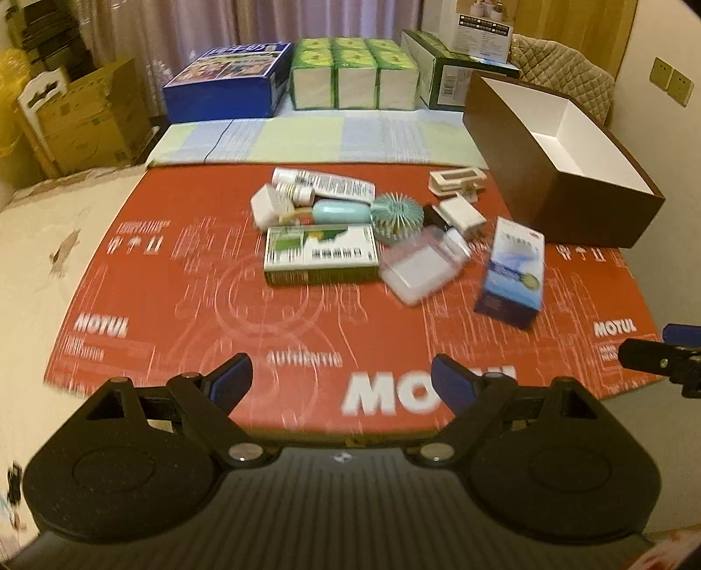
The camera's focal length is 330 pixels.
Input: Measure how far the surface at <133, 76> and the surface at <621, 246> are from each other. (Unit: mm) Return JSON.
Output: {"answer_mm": 1573}
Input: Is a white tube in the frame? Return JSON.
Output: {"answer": true}
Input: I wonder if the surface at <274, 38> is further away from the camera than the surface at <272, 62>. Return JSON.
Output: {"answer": true}
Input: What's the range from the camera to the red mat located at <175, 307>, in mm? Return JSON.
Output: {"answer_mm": 316}
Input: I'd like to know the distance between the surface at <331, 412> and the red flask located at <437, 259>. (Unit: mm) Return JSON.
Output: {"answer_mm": null}
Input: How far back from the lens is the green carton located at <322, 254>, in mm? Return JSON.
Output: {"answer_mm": 324}
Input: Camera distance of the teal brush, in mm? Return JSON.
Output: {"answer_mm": 363}
